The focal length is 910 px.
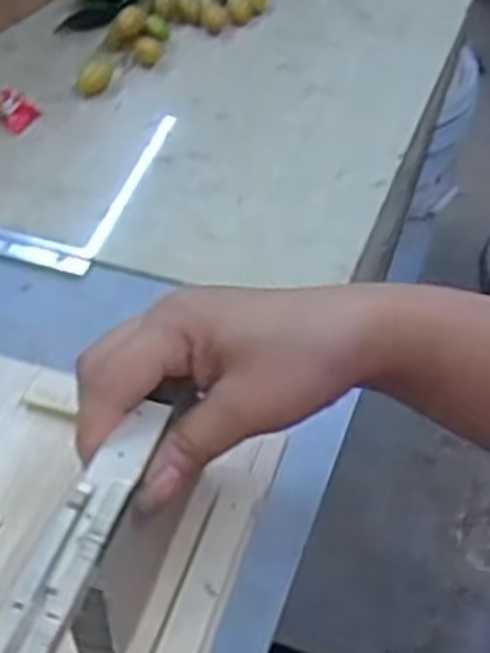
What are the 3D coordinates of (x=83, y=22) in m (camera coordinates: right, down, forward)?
(-0.136, -0.256, 0.750)

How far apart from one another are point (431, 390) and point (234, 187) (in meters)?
0.293

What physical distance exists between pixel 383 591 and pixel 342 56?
71.5 centimetres

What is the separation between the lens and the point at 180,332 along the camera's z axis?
0.320 metres

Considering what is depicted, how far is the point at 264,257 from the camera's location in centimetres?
56.1

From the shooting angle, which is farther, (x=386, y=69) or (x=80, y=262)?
(x=386, y=69)

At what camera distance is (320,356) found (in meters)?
0.326

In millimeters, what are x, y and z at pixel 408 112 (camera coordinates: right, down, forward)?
(120, -158, 677)

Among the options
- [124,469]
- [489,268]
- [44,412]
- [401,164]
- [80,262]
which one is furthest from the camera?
[489,268]

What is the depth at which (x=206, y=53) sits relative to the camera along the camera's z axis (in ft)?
2.372

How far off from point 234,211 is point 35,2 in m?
0.300

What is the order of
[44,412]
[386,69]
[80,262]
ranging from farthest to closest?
[386,69]
[80,262]
[44,412]

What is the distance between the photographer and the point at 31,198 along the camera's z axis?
1.999 ft

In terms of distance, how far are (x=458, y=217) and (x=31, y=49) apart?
3.636 ft

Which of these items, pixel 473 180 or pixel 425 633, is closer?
pixel 425 633

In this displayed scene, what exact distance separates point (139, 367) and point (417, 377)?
0.101 metres

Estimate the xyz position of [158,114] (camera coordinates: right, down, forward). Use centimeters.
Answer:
(-6.3, -15.4, 65.2)

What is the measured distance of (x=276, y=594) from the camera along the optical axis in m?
0.417

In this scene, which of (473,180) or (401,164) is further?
(473,180)

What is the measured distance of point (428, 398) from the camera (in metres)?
0.350

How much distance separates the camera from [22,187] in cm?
61.3

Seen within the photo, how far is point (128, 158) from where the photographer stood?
63.3 centimetres

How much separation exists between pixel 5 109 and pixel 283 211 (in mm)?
226
